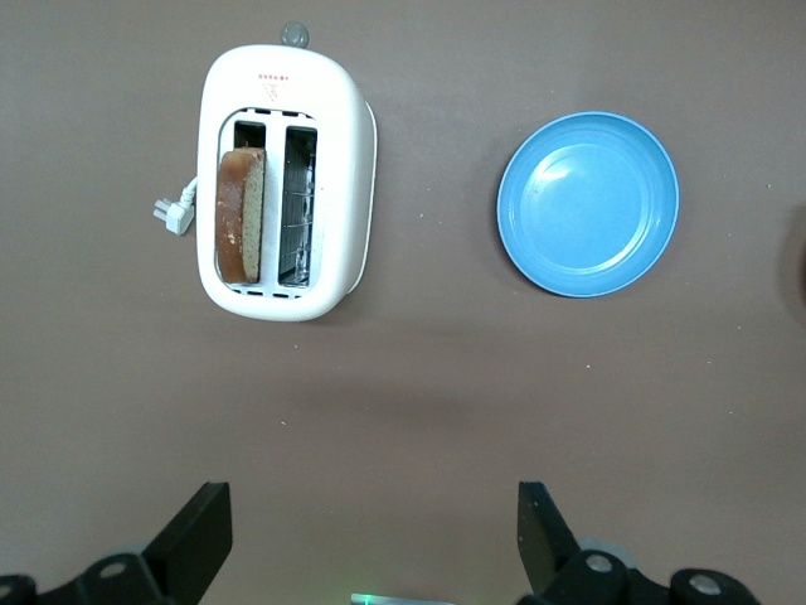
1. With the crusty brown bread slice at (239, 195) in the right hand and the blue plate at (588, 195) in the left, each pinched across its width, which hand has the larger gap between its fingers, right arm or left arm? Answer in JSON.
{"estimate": "left arm"}
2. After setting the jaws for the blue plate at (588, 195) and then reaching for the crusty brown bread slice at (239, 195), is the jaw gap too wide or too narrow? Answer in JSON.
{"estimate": "too wide"}
